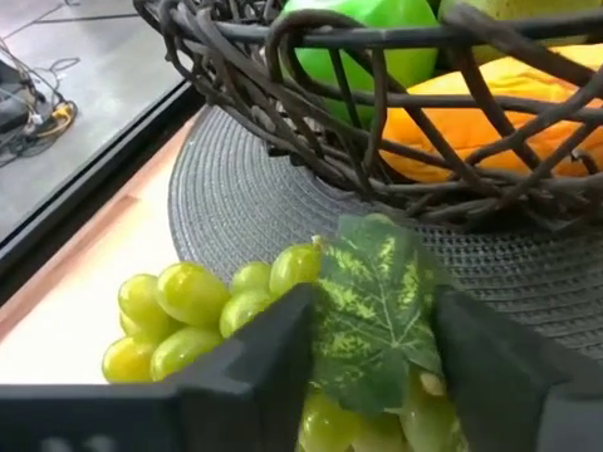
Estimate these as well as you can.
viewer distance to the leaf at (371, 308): 96 mm
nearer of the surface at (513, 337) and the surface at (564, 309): the surface at (513, 337)
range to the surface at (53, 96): 2673 mm
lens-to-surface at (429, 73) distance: 191 mm
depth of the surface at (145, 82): 2503 mm
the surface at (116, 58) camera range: 2897 mm
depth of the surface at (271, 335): 74 mm
